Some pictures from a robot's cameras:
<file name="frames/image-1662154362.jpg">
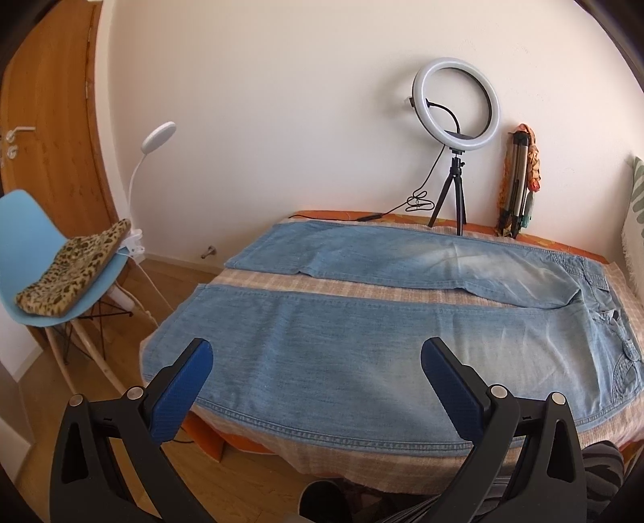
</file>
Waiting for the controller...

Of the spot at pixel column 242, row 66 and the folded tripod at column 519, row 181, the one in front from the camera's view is the folded tripod at column 519, row 181.
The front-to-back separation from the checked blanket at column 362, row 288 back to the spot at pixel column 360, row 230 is 181 millimetres.
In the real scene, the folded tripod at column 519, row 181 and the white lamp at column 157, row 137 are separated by 878 millimetres, point to point.
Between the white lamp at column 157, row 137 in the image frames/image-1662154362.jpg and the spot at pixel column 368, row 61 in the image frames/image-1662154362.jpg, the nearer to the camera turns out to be the white lamp at column 157, row 137 in the image frames/image-1662154362.jpg.
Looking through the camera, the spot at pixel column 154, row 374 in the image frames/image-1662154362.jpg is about 308 millimetres away.
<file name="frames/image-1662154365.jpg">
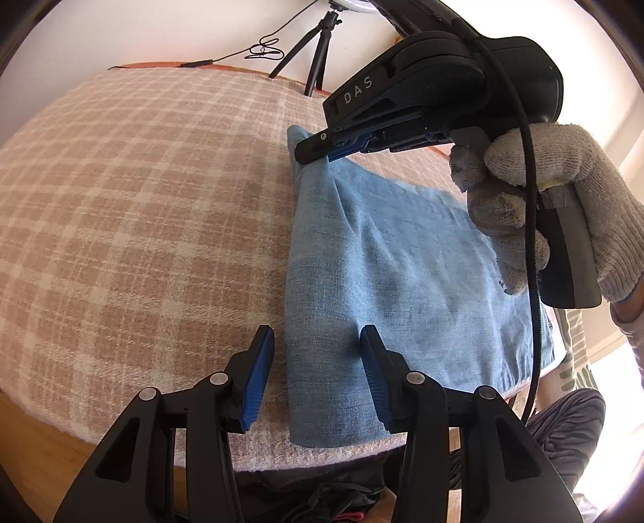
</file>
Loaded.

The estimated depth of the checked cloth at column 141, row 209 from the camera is 133 millimetres.
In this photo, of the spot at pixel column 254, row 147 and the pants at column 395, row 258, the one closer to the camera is the pants at column 395, row 258.
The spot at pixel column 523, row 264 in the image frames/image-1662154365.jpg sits 92 millimetres from the camera.
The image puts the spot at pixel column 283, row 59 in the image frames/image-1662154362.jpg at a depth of 549 millimetres.
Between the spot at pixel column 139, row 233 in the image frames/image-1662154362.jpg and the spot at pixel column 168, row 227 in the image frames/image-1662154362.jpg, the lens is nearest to the spot at pixel column 139, row 233 in the image frames/image-1662154362.jpg.
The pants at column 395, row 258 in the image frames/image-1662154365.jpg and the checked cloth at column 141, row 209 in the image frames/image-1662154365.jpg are 191 millimetres apart.
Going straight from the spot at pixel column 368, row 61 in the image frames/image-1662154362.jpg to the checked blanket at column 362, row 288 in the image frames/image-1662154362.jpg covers 597 millimetres.
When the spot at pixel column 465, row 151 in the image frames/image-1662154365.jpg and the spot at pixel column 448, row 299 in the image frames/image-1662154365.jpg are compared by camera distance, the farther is the spot at pixel column 448, row 299 in the image frames/image-1662154365.jpg.
